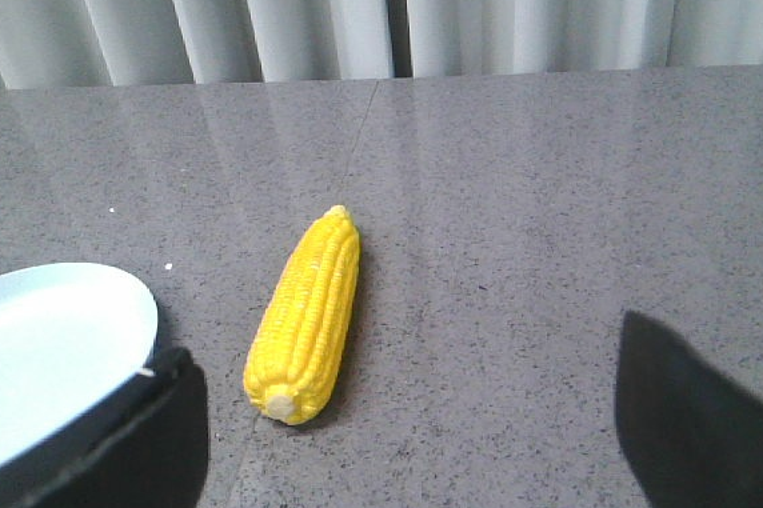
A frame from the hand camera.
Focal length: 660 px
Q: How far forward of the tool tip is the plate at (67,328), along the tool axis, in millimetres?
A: about 282mm
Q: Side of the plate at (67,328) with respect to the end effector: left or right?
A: left
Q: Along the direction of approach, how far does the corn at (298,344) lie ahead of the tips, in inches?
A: about 7.9in
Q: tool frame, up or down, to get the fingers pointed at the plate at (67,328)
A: down
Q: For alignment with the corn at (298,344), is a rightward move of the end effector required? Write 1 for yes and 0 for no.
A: 0
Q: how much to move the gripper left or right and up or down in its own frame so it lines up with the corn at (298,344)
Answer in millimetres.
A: 60mm to the left / 117mm down
